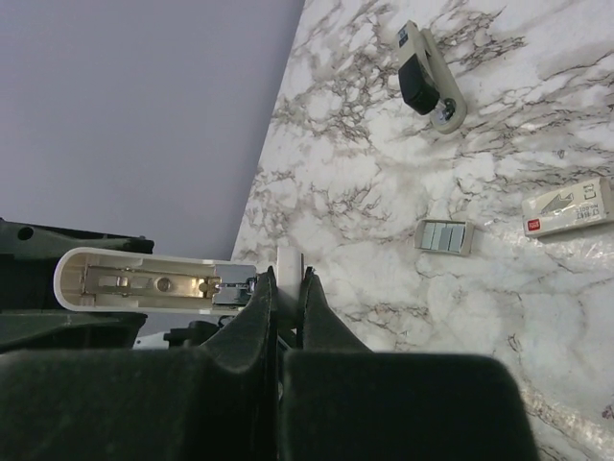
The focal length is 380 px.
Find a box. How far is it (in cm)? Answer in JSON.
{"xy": [582, 204], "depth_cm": 25.5}
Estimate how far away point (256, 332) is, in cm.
8.7
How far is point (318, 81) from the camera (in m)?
0.661
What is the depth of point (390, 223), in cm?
43.2
